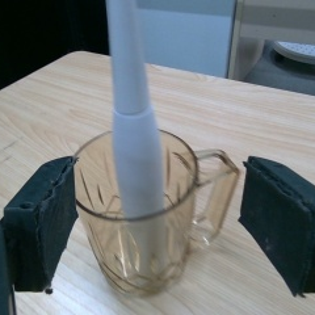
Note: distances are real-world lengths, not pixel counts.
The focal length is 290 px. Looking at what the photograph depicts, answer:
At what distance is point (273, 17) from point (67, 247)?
1.253 meters

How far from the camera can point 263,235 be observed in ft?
0.298

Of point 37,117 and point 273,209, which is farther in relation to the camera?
point 37,117

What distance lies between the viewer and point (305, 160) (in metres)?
0.309

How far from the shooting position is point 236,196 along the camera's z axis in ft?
0.908

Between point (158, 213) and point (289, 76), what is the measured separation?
164.6 cm

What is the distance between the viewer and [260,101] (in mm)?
396

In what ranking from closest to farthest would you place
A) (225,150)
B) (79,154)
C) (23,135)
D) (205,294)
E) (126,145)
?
(126,145) → (79,154) → (205,294) → (225,150) → (23,135)

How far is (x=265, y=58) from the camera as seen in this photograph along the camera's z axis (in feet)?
5.714

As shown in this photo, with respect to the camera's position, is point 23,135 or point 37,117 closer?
point 23,135

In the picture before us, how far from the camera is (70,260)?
0.230 m

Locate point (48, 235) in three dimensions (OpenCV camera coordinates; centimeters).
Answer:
(-2.8, 2.0, 7.1)

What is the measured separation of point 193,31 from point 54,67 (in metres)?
0.980

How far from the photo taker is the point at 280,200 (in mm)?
82

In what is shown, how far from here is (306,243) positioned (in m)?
0.073

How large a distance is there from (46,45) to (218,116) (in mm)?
1226

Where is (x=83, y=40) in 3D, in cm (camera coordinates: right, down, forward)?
(-37.3, -58.8, 140.0)
